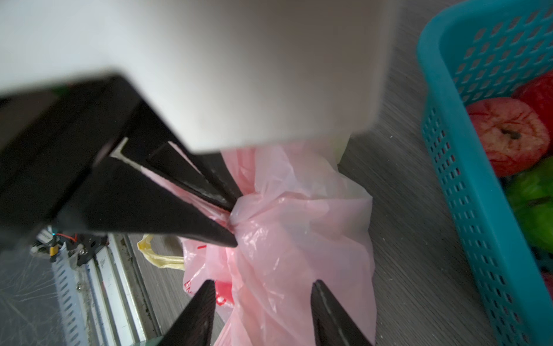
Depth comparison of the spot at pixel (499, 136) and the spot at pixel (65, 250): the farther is the spot at pixel (65, 250).
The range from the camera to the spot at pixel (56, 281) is three hundred twenty-one millimetres.
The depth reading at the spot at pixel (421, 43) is one hundred forty-seven millimetres.
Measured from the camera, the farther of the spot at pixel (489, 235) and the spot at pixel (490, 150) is the spot at pixel (490, 150).
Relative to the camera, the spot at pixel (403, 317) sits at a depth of one hundred ninety-five millimetres.
